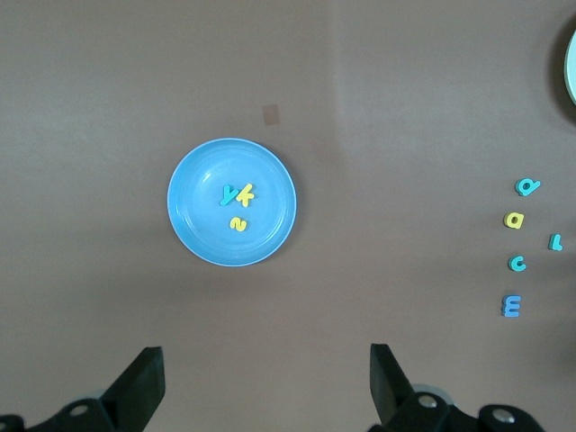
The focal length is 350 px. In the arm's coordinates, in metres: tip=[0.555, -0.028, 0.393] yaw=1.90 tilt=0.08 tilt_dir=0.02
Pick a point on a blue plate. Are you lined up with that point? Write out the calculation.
Blue plate: pixel (193, 226)
Spot straight below the gripper: (290, 220)
Error right in the image ≈ -0.153 m
Error up in the image ≈ -0.009 m
Image right, in the arm's axes = (cos(yaw), sin(yaw)) = (cos(1.90), sin(1.90)) = (-0.323, 0.946)
Image up, in the arm's axes = (-sin(yaw), cos(yaw)) = (-0.946, -0.323)
Move = error right × image right + error up × image up = -0.153 × (-0.323, 0.946) + (-0.009) × (-0.946, -0.323) = (0.058, -0.142) m
Goal = tip + move = (0.555, -0.028) + (0.058, -0.142) = (0.613, -0.170) m
Length of the move = √(0.058² + (-0.142)²) = 0.153 m
Lined up (within 0.02 m)? 0.153 ≥ 0.02, so no
